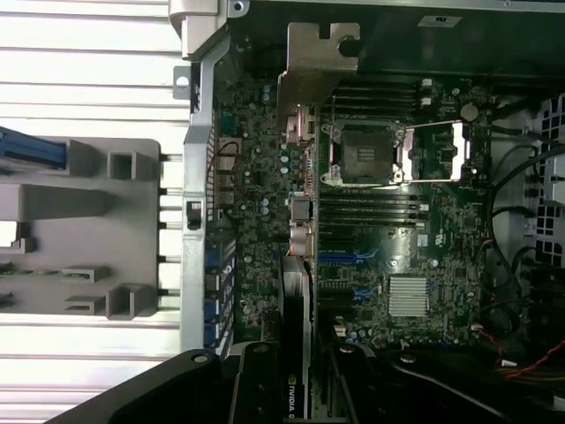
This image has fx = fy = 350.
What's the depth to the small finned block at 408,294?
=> 15.4in
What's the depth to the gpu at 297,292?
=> 5.4in
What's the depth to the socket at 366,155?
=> 15.3in
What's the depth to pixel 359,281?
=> 15.5in
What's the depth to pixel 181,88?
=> 10.0in
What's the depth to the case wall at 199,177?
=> 9.4in
